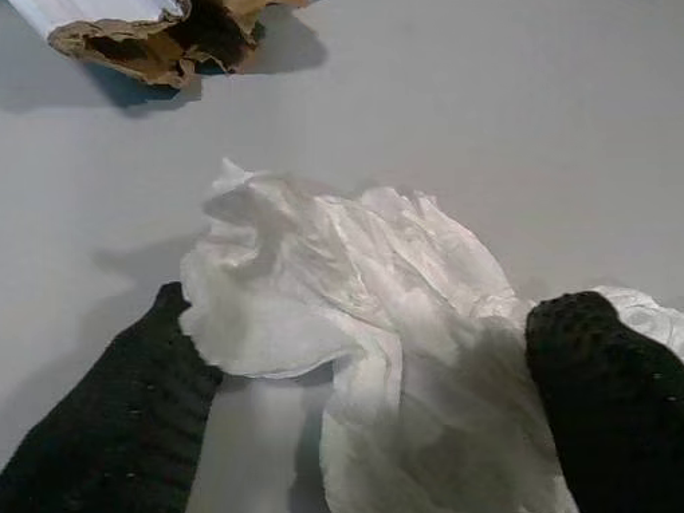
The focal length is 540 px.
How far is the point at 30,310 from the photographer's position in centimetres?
10.1

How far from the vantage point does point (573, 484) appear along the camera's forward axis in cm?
8.1

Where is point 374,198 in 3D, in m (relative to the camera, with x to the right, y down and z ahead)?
(0.007, -0.012, 0.118)

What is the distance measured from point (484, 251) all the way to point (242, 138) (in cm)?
6.7

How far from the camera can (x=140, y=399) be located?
6.6 cm

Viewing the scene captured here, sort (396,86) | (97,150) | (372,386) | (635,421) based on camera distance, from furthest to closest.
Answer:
(396,86) > (97,150) > (372,386) > (635,421)

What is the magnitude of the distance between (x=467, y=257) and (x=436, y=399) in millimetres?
35

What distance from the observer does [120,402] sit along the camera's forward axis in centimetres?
6.5

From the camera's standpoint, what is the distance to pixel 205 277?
0.082 meters

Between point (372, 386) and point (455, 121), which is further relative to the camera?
point (455, 121)

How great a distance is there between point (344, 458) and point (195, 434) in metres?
0.025

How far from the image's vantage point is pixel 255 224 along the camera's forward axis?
0.091 m

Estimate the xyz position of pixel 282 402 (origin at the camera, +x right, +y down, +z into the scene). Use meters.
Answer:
(-0.011, 0.026, 0.096)

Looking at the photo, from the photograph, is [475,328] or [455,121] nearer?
[475,328]

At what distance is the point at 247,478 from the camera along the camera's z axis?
0.305ft

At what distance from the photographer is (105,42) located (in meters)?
0.126

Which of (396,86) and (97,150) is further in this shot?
(396,86)

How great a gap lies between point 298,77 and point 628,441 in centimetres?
12.5

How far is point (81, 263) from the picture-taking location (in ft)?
0.355

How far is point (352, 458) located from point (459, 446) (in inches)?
0.73

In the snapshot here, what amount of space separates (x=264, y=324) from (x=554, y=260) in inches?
3.32

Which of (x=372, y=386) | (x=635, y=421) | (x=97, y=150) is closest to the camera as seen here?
(x=635, y=421)

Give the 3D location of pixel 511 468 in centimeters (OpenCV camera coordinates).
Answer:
(2.9, 3.6, 9.1)
